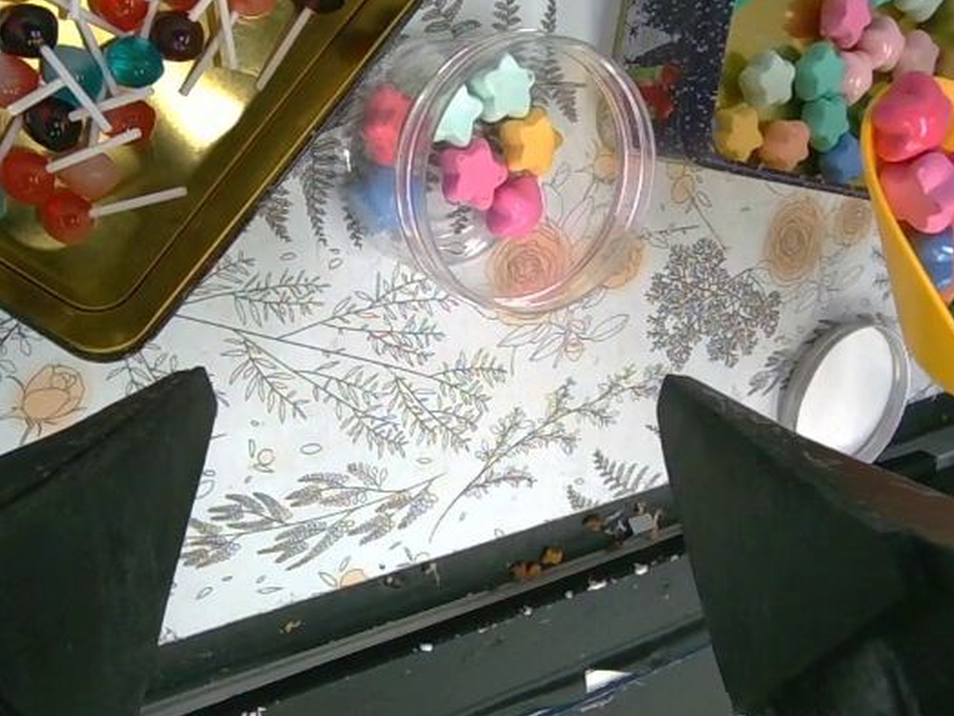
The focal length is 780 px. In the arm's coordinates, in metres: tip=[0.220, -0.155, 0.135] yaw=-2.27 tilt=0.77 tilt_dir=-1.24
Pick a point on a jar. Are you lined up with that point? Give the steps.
Jar: pixel (524, 275)
Going straight down, the gripper lands at: (262, 271)
Error right in the picture ≈ 0.102 m
Error up in the picture ≈ -0.011 m
Picture right, in the arm's axes = (cos(yaw), sin(yaw)) = (cos(-2.27), sin(-2.27)) = (-0.644, -0.765)
Picture up, in the arm's axes = (-sin(yaw), cos(yaw)) = (0.765, -0.644)
Move = error right * picture right + error up * picture up = 0.102 * (-0.644, -0.765) + (-0.011) * (0.765, -0.644) = (-0.074, -0.071) m
Goal = tip + move = (0.220, -0.155) + (-0.074, -0.071) = (0.146, -0.226) m
Length of the move = sqrt((-0.074)^2 + (-0.071)^2) = 0.103 m
Lined up (within 0.02 m)? 0.103 >= 0.02, so no
